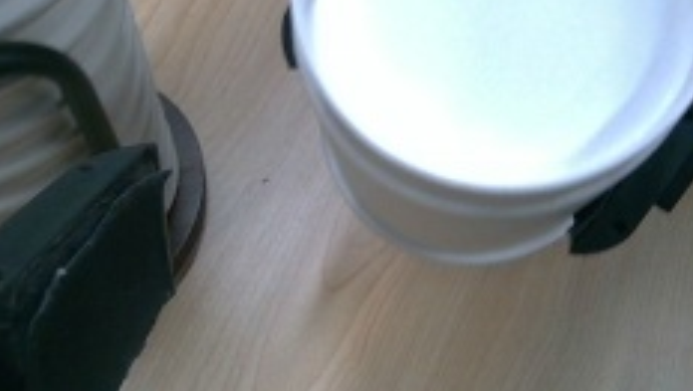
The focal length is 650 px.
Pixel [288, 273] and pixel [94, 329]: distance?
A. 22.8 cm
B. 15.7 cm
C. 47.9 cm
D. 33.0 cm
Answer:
B.
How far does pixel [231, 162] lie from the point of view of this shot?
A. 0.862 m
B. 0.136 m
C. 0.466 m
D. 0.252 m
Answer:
D.
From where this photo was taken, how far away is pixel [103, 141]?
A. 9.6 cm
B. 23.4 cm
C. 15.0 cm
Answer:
C.
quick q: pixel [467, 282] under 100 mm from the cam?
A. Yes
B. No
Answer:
B.
